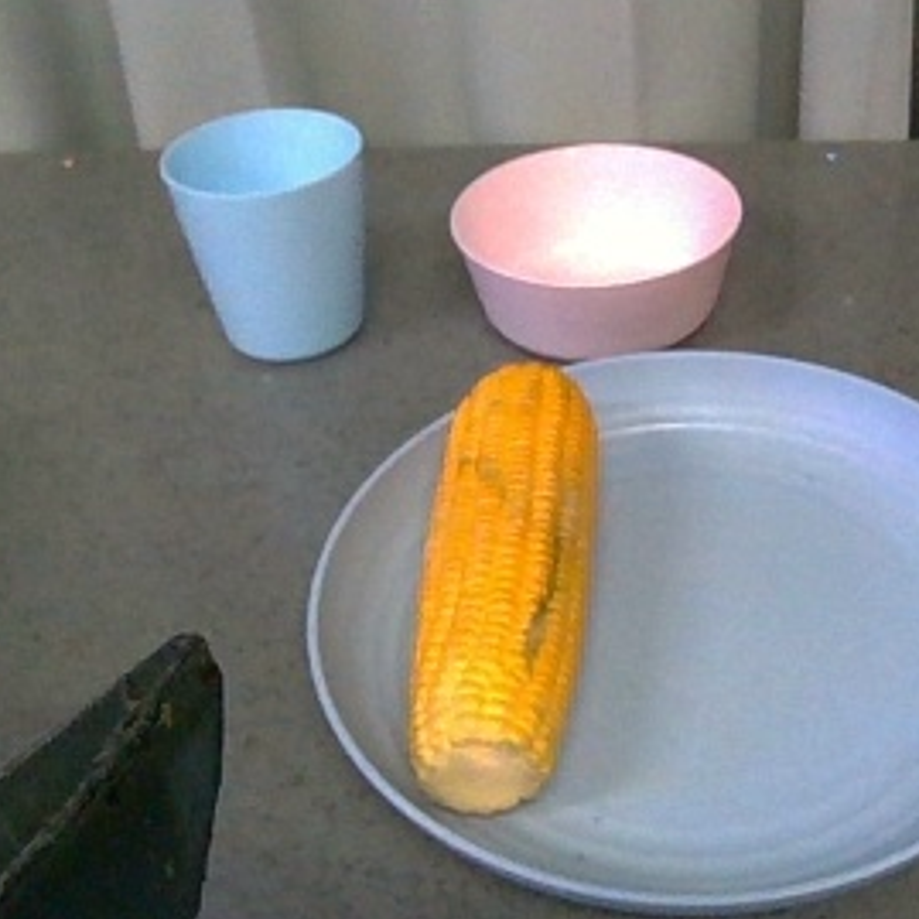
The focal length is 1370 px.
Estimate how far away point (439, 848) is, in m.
0.355
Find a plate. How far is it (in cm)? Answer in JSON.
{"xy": [828, 654], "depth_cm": 40.5}
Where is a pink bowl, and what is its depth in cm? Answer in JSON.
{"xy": [592, 244], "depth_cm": 60.2}
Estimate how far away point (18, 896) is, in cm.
7.3
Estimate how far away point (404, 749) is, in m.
0.364
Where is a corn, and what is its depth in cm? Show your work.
Position in the image: (503, 602)
Edges: (423, 579), (586, 596)
Apparent size = √((586 − 423)² + (596 − 579)²) = 164 px
Actual size ≈ 4.6 cm
Distance from the camera = focal length × actual size ÷ apparent size = 1370 × 4.6 ÷ 164 = 38.4 cm
